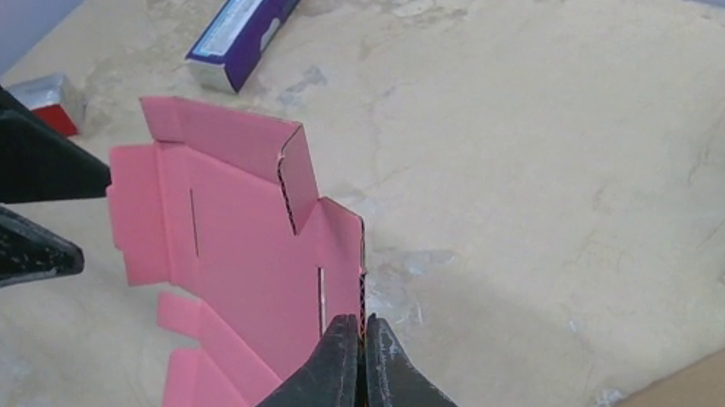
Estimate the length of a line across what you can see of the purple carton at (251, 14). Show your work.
Real span ≈ 5.7 cm
Endpoints: (229, 0), (276, 31)
Span in the image = √((276 - 229)² + (31 - 0)²) = 56 px
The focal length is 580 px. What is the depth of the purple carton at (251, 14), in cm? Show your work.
Depth = focal length × real span / span in the image = 580 × 5.7 / 56 = 59.0 cm
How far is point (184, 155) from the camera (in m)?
0.261
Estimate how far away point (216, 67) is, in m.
0.561
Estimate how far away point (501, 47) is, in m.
0.569
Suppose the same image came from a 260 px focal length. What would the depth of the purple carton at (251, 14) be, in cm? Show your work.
Depth = focal length × real span / span in the image = 260 × 5.7 / 56 = 26.5 cm
